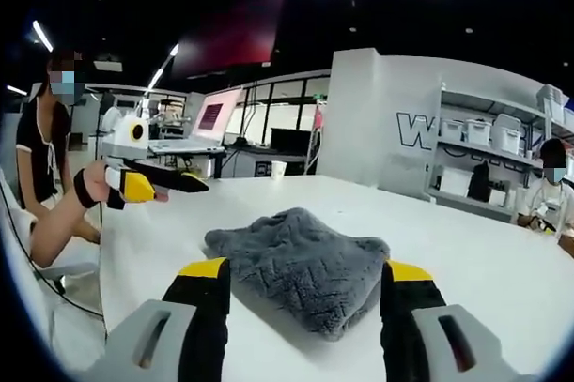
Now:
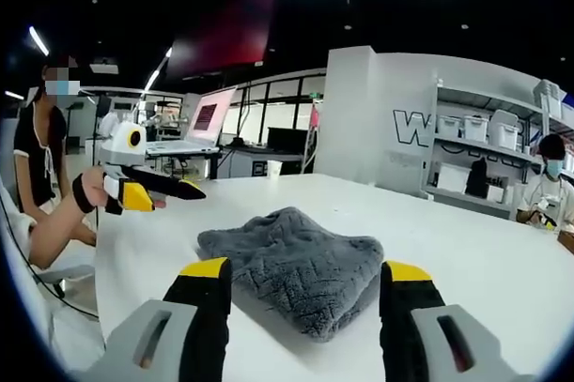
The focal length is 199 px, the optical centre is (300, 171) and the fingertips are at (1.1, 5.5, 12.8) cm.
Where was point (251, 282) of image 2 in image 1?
[261, 282]
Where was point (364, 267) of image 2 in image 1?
[373, 267]
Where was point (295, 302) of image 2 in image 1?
[306, 301]
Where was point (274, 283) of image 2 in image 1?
[285, 283]
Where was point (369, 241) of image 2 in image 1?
[376, 242]
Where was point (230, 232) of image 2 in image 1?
[237, 232]
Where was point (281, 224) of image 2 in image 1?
[289, 225]
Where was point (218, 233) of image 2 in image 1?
[225, 232]
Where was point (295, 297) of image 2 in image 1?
[306, 296]
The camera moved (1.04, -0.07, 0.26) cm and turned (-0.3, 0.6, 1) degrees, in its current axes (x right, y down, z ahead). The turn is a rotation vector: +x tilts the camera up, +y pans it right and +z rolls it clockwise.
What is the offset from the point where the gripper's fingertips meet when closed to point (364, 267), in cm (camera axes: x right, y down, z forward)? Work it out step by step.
Same point in image 1: (373, 267)
Lens distortion: too large to triangulate
Depth by eye ≈ 19.1 cm
Right of the camera ≈ 7.0 cm
Down from the camera ≈ 10.4 cm
From the fingertips = (right, down, depth) - fingertips = (7.0, 10.4, 19.1) - (1.1, 5.5, 12.8) = (5.9, 4.9, 6.3) cm
Would the fingertips close on that exact spot? no
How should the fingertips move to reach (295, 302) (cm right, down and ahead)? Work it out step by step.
Same point in image 1: (306, 301)
Lens distortion: too large to triangulate
Depth by eye ≈ 14.8 cm
Right of the camera ≈ -0.5 cm
Down from the camera ≈ 11.6 cm
From the fingertips = (right, down, depth) - fingertips = (-0.5, 11.6, 14.8) - (1.1, 5.5, 12.8) = (-1.6, 6.1, 2.0) cm
Would the fingertips close on that exact spot? no
